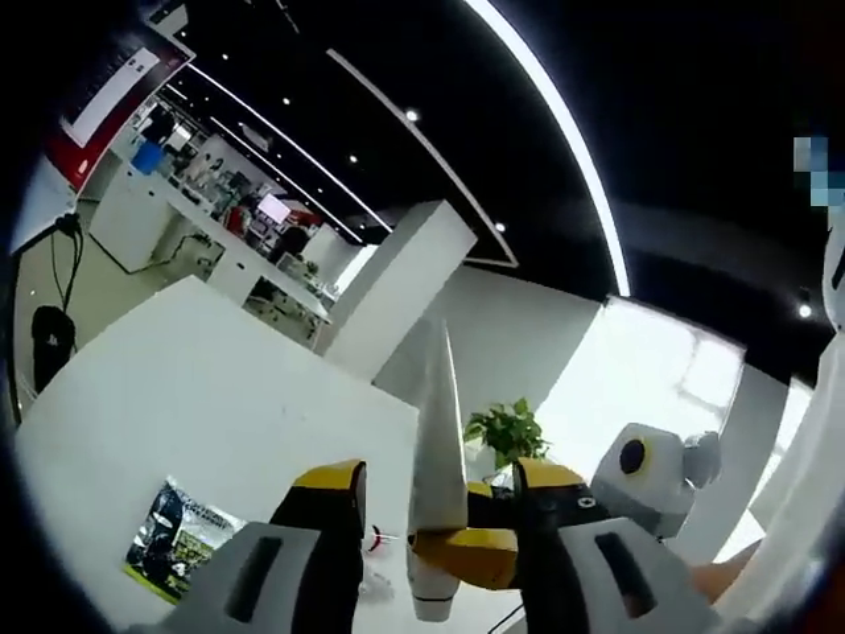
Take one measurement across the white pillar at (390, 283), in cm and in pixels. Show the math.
Real size ≈ 87.9 cm
Edges: (365, 264), (425, 309)
Apparent size = √((425 − 365)² + (309 − 264)²) = 75 px
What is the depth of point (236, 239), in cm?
240.5
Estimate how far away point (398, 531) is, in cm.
42.1
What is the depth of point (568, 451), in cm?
215.9
